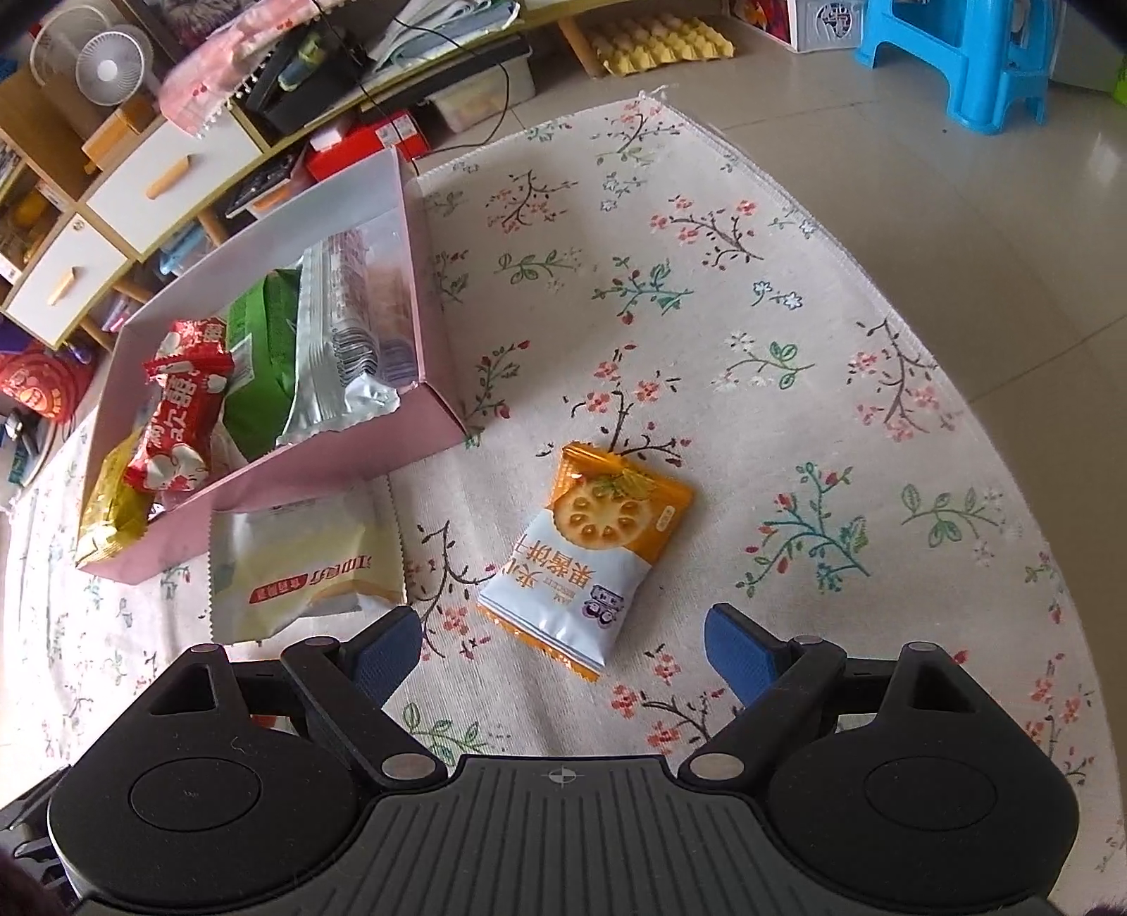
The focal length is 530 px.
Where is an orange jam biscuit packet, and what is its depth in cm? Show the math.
Position in the image: (569, 580)
Opposite edges: (534, 645), (630, 462)
Size in pixels = √((630 − 534)² + (645 − 462)²) = 207 px
Actual size ≈ 7.2 cm
Distance = focal length × actual size ÷ size in pixels = 530 × 7.2 ÷ 207 = 18.4 cm
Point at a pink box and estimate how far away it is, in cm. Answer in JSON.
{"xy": [381, 186], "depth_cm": 27.4}
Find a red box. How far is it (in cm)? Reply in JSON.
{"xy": [365, 141], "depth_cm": 78.8}
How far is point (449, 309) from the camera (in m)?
0.25
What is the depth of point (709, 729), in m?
0.15
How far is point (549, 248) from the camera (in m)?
0.25
